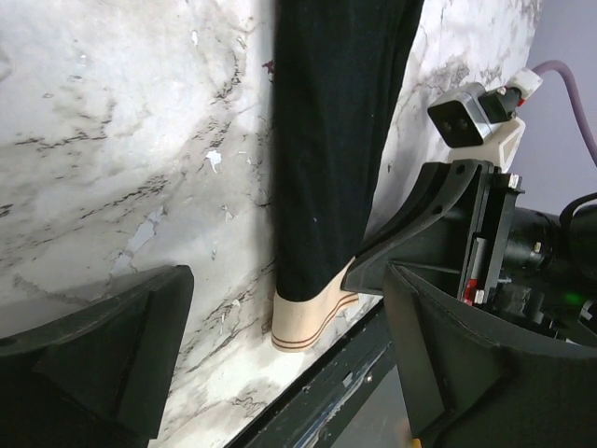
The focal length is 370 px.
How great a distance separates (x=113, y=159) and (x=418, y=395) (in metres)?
0.119

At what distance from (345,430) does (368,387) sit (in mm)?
52

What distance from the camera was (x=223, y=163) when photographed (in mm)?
153

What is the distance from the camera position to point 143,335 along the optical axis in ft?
0.342

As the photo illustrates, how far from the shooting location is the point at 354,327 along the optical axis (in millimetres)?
337

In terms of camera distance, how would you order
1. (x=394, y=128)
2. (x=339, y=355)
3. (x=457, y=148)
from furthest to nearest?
(x=339, y=355), (x=457, y=148), (x=394, y=128)

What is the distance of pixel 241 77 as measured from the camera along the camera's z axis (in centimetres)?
14.6

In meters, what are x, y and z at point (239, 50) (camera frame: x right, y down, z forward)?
(-0.024, -0.069, 0.142)

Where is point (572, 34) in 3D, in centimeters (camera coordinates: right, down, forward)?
(40.7, -29.2, 54.4)

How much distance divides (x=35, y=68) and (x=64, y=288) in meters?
0.065

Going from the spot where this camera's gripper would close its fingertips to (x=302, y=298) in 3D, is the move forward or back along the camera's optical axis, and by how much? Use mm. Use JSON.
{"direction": "forward", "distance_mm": 43}

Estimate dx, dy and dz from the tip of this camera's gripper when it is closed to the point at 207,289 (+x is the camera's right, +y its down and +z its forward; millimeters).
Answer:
(-36, 9, 19)

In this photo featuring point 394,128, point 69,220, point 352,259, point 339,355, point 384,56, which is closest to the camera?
point 69,220

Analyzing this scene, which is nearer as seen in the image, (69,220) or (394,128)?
(69,220)

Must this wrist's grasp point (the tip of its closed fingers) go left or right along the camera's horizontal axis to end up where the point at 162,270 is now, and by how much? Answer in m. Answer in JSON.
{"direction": "left", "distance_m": 0.048}

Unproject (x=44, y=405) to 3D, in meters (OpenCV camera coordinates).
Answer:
(-0.046, 0.032, 0.065)

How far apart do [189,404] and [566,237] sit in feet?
0.905

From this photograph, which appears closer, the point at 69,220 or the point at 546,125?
the point at 69,220

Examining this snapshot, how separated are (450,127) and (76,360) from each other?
0.284 metres

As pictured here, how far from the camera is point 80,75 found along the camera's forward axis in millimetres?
102

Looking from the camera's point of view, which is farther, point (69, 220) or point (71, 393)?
point (69, 220)

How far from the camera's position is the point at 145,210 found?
0.131 m

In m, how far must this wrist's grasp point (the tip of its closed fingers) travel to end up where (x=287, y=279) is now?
0.040

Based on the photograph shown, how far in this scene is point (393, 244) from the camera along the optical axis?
243 mm

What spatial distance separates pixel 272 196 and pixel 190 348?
0.083m

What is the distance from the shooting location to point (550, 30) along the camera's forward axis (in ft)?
1.828

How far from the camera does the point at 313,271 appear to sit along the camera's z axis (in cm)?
19.3
